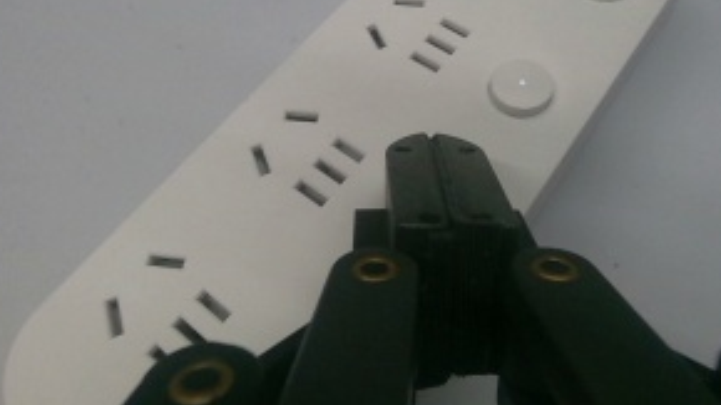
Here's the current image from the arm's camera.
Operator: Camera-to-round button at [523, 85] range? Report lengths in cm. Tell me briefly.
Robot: The depth is 12.2 cm.
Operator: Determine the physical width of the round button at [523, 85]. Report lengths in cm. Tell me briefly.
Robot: It measures about 1.4 cm.
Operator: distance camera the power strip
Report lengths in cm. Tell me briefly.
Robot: It's about 13.1 cm away.
